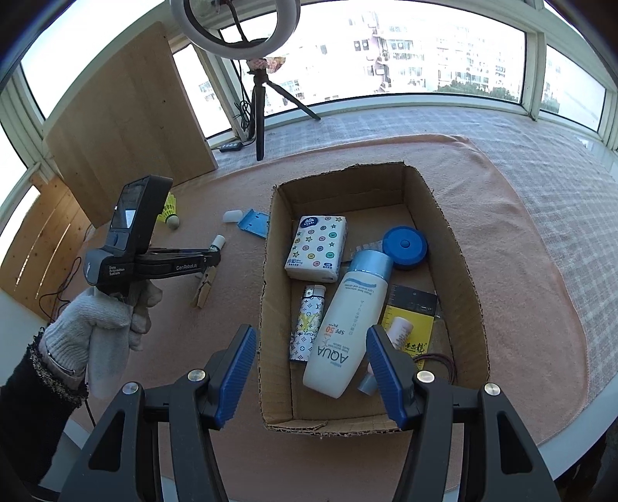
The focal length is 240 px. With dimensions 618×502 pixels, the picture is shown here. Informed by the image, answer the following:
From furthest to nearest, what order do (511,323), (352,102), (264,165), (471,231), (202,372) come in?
(352,102) > (264,165) > (471,231) > (511,323) > (202,372)

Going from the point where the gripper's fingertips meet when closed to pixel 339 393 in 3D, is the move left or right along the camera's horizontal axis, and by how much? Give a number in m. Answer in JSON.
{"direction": "right", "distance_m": 0.022}

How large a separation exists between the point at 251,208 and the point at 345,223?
16.3 centimetres

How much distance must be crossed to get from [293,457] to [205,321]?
189 millimetres

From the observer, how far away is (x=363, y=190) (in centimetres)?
28.1

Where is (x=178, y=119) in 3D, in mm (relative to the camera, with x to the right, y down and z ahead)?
(-282, -317, 378)

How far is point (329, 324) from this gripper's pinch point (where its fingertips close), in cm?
7.6

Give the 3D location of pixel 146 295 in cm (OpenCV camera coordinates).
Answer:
(-17.1, 2.9, 20.5)

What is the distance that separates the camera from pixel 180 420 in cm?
5.1

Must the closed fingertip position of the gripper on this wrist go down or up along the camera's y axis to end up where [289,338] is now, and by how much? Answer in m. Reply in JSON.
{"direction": "down", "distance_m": 0.034}

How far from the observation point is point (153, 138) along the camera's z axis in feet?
1.311

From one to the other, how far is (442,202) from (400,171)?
3.27 inches

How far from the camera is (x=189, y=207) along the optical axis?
42.0 centimetres

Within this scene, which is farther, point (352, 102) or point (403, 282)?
point (352, 102)

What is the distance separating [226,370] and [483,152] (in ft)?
1.679

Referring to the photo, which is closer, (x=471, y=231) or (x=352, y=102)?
(x=471, y=231)

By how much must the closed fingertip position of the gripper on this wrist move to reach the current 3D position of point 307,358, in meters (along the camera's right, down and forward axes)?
(-0.004, 0.045, 0.074)

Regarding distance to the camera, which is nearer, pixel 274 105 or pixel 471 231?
pixel 471 231

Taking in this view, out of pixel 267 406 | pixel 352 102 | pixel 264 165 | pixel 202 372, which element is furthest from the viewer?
pixel 352 102

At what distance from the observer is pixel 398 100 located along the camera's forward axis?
46.5 centimetres

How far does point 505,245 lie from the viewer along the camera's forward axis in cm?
22.6

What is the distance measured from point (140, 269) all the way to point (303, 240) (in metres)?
0.168

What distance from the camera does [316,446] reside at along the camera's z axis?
0.568 feet

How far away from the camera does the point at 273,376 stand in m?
0.177

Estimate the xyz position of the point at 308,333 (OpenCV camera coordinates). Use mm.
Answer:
(-2, 62, 217)

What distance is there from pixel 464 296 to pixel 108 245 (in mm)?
340

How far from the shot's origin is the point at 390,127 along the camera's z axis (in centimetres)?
42.0
